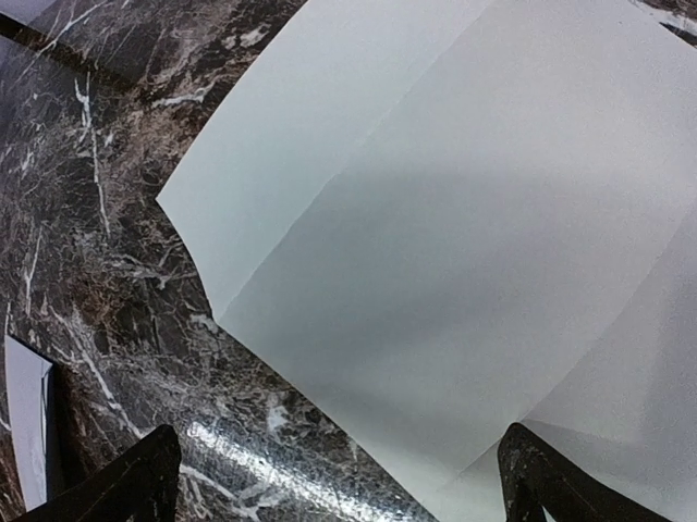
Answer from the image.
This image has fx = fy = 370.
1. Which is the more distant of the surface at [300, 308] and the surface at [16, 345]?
The surface at [16, 345].
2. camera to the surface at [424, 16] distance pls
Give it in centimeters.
11.8 cm.
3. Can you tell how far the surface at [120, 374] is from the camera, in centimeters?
16.1 cm.
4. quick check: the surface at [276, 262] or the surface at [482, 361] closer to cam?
The surface at [482, 361].
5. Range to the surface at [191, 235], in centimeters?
14.8 cm.
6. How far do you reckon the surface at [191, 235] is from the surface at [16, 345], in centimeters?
22.9 cm.
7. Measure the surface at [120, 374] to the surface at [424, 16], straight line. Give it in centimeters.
21.2 cm.
